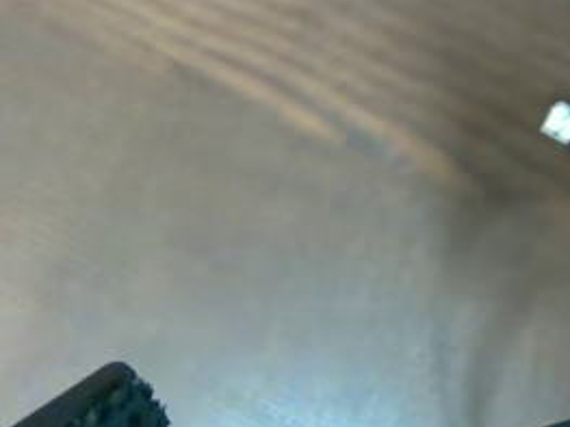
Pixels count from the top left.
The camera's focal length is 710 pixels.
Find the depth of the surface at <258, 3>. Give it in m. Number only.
0.297
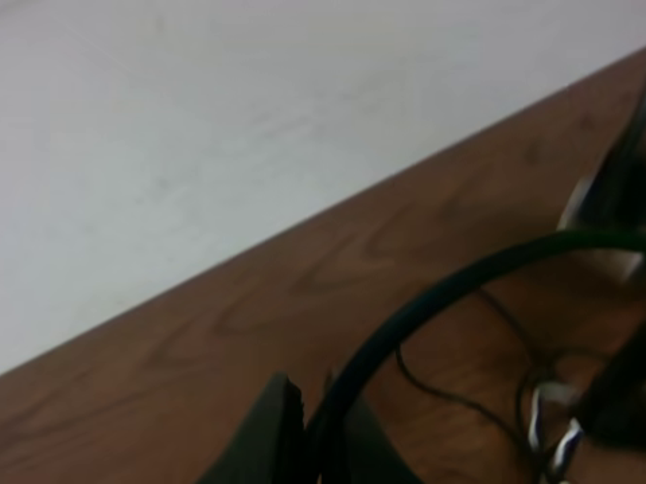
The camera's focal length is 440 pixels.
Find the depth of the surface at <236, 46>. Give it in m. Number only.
0.428
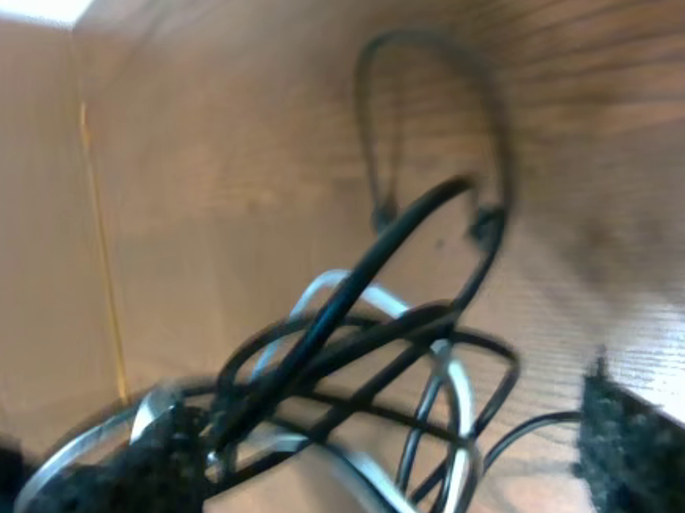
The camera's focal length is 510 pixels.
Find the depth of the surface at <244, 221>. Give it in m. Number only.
0.525
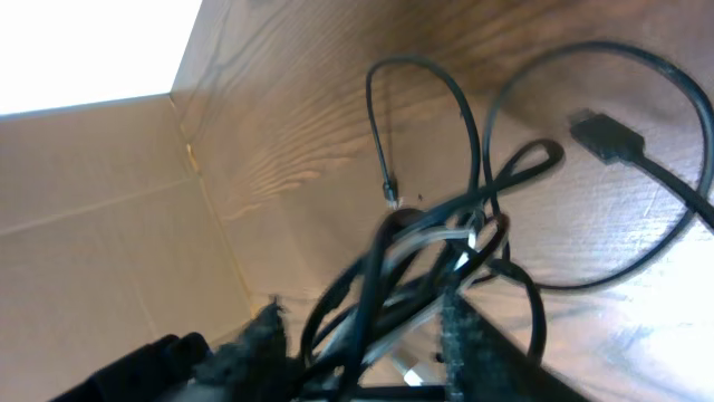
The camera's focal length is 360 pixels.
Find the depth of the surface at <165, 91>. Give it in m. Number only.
0.865
